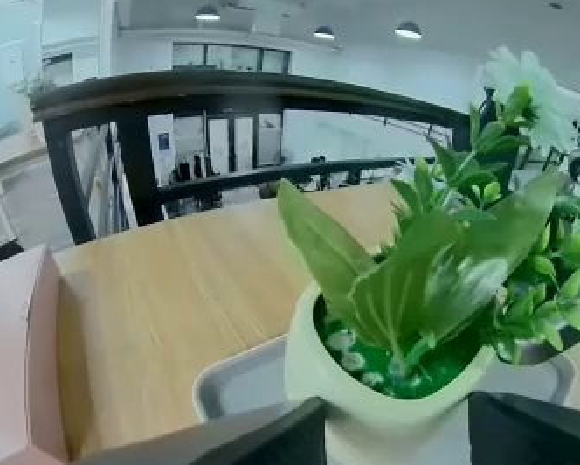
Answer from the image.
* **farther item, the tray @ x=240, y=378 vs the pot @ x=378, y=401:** The tray
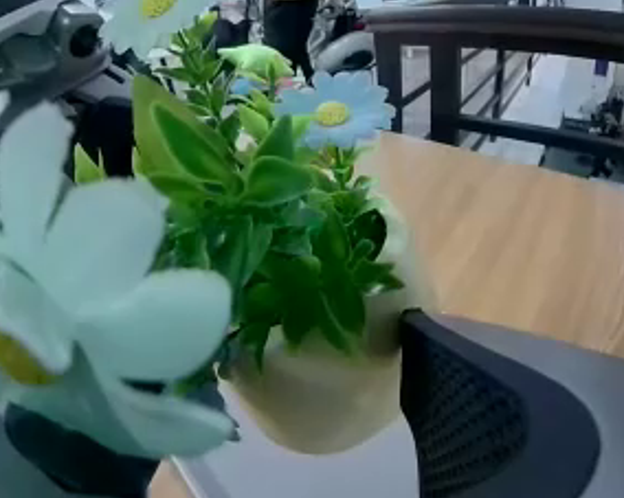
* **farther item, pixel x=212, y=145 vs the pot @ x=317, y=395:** The pot @ x=317, y=395
